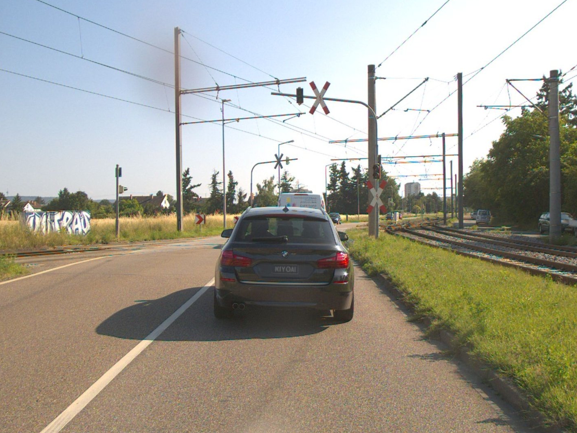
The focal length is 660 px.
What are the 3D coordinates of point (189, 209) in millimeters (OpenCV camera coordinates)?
(-5626, -366, 37357)

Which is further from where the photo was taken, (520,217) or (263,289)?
(520,217)

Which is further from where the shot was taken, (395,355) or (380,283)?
(380,283)

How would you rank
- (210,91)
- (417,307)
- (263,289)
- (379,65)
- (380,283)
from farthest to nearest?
(210,91), (379,65), (380,283), (417,307), (263,289)

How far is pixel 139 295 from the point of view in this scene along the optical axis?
35.6ft

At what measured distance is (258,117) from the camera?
33.4 metres

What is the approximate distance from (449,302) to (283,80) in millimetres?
25476

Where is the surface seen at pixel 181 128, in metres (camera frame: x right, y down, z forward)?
(-5.81, -4.56, 35.51)

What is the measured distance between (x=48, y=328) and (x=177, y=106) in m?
28.6

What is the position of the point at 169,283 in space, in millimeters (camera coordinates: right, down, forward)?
(-2256, 1214, 12478)

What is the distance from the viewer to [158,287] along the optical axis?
11976 millimetres

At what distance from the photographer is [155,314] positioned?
9.06 m

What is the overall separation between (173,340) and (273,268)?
1435mm

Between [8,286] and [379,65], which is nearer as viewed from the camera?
[8,286]

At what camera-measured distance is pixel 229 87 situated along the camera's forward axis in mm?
34129

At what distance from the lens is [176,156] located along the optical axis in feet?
116

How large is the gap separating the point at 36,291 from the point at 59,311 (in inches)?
93.5

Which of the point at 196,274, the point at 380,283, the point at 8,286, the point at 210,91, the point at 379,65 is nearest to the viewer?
the point at 8,286

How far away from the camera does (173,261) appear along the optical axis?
1730cm

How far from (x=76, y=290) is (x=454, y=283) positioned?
637 centimetres

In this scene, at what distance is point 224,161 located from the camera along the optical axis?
45.7 m

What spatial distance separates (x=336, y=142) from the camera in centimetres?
5796

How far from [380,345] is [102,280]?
7.12 metres
